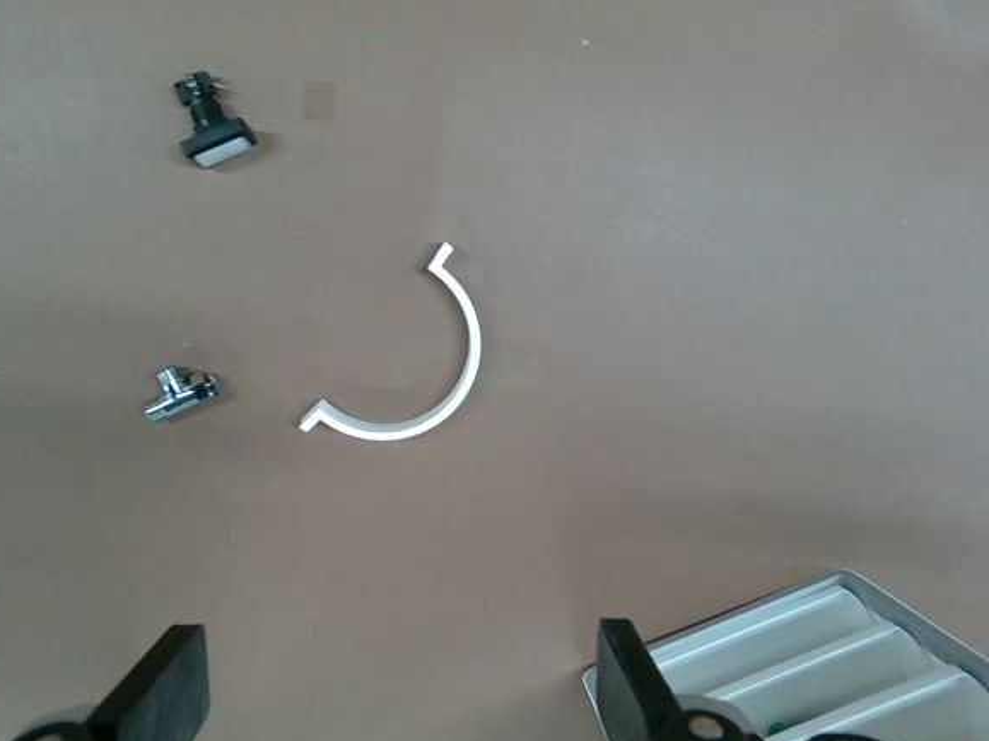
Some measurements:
### Determine the lateral and vertical displacement of the end effector required to align it with the white C-shaped strip in the end effector's frame. Give it in cm.
Left by 9.5 cm, up by 0.6 cm.

### Looking down the gripper's axis, how far ahead of the tips is the white C-shaped strip? Give it in cm.
39.7 cm.

